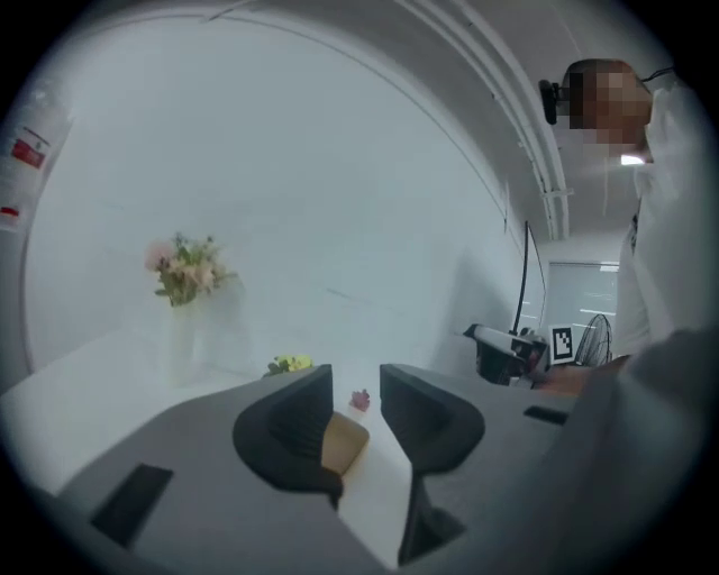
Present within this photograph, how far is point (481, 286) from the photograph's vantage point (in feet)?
3.075

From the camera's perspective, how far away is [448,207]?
726 mm

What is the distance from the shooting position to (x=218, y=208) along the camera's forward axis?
1.116ft

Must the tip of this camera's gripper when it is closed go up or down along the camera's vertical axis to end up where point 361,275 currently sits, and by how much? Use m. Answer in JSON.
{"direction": "up", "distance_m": 0.086}

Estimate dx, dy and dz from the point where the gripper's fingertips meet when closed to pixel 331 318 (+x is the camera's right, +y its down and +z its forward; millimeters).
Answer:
(-86, 45, 398)

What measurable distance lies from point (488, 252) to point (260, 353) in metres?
1.320

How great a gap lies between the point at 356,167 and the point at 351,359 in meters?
0.647

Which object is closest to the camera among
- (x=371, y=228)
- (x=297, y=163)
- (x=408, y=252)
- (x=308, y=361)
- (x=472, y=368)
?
(x=308, y=361)

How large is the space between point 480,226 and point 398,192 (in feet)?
2.206

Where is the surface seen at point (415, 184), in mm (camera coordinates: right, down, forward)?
(235, -415, 620)

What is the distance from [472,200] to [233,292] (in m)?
1.212

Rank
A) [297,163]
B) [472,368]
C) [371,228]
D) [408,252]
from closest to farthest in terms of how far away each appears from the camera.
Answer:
1. [297,163]
2. [371,228]
3. [408,252]
4. [472,368]

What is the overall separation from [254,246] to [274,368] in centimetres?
30.0

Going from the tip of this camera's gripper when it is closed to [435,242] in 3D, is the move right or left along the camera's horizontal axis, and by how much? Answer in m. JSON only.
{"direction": "right", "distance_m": 0.329}

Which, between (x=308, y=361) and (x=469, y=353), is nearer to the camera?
(x=308, y=361)

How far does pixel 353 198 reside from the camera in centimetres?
50.5

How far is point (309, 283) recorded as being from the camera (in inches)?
18.43

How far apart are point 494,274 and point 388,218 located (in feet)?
3.346

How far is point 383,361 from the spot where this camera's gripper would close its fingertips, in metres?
0.563

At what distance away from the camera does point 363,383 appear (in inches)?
22.92

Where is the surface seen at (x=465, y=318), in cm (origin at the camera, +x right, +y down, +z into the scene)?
(61.5, 18.6, 87.0)

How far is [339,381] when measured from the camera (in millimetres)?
537

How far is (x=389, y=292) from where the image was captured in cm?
59.8

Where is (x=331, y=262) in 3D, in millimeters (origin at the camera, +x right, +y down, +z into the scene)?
(-75, -69, 493)

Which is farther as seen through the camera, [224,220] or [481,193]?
[481,193]

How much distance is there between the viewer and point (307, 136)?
418 mm

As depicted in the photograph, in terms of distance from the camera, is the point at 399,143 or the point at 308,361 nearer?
the point at 308,361
